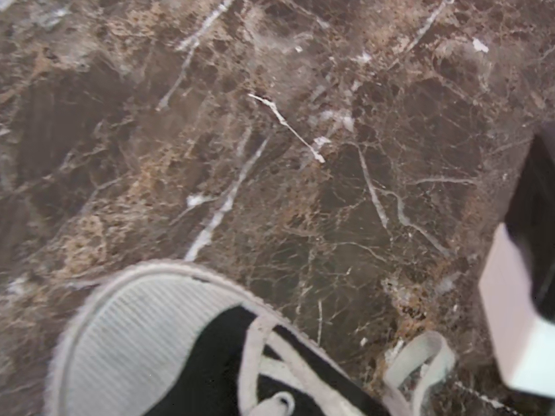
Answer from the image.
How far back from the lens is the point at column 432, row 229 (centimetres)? 22.1
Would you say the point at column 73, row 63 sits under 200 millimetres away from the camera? no
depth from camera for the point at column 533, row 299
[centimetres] 7.2
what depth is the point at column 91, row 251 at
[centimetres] 22.2
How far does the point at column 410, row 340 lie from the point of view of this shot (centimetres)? 20.2
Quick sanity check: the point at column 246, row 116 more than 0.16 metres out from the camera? yes
